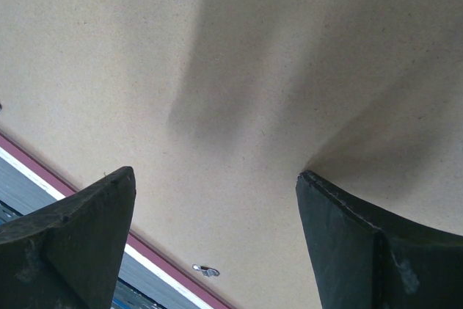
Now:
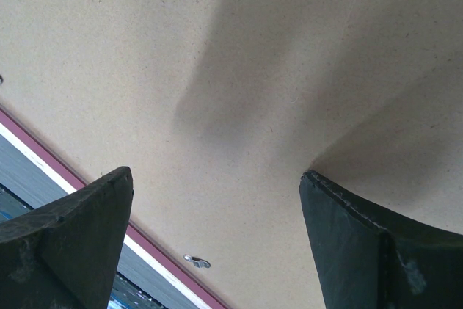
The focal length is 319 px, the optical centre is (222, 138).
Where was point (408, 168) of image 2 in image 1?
[401, 161]
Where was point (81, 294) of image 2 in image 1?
on the gripper
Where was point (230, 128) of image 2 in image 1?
[222, 136]
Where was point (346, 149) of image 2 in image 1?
[338, 147]
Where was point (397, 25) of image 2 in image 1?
[372, 20]
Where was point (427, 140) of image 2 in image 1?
[417, 132]
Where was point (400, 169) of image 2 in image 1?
[394, 162]
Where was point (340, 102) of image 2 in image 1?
[327, 101]
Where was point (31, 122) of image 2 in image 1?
[33, 145]
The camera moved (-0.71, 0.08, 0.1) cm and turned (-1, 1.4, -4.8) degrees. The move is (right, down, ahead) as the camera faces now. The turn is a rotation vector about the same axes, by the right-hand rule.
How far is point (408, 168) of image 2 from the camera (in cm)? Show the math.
Same point in image 1: (401, 161)
Lens distortion: small
Corrected for the turn = (401, 161) rotated by (1, -1.4, 4.8) degrees = (388, 169)
Shift in x = 388 - 408 = -20 px
Pixels from centre = 388 - 222 = 166 px
Depth = (focal length · move right - pixels from centre · move ahead) / shift = (319 · (-0.71) - 166 · 0.1) / (-20) = (-226.49 - 16.6) / (-20) = -243.09 / (-20) = 12.2 cm
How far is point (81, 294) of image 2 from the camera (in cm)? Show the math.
Same point in image 1: it moves with the camera, so can't triangulate
Depth by eye ≈ 9.5 cm
